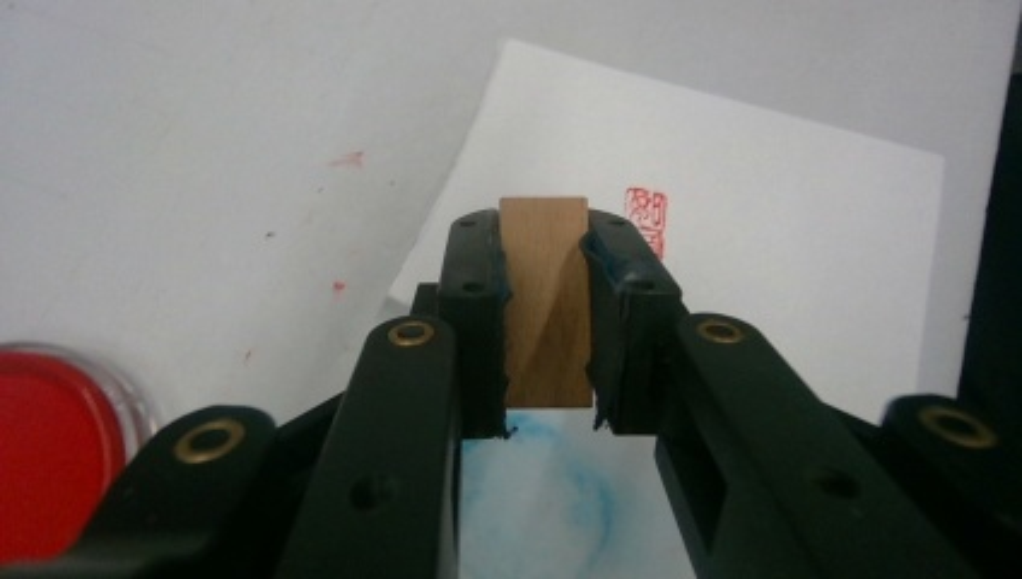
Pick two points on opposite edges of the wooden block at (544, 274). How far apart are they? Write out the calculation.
Real span ≈ 4.1 cm
Edge pixels: (543, 198), (548, 405)
Apparent span = √((548 − 543)² + (405 − 198)²) = 207 px
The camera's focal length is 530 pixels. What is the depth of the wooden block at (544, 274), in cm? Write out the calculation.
Depth = focal length × real span / apparent span = 530 × 4.1 / 207 = 10.5 cm
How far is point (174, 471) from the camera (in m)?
0.056
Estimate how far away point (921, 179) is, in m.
0.165
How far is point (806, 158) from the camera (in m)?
0.167
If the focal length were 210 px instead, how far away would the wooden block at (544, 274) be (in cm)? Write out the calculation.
Depth = focal length × real span / apparent span = 210 × 4.1 / 207 = 4.2 cm
